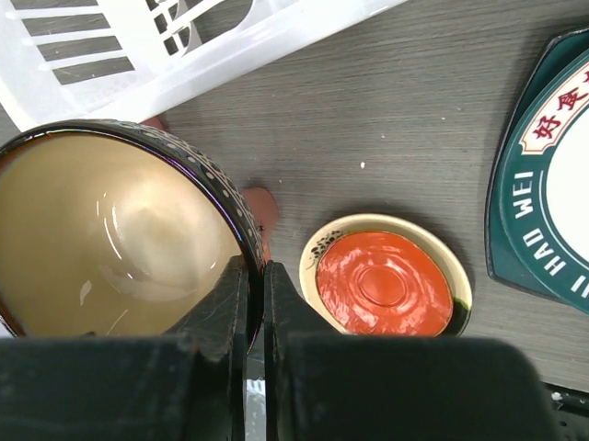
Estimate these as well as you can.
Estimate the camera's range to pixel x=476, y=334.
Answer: Roughly 36 cm
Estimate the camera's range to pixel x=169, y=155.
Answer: Roughly 12 cm
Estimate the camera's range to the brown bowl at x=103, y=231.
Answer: Roughly 16 cm
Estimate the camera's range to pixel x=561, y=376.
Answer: Roughly 34 cm
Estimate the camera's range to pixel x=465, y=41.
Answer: Roughly 27 cm
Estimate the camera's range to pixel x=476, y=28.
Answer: Roughly 26 cm
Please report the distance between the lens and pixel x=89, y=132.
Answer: Roughly 12 cm
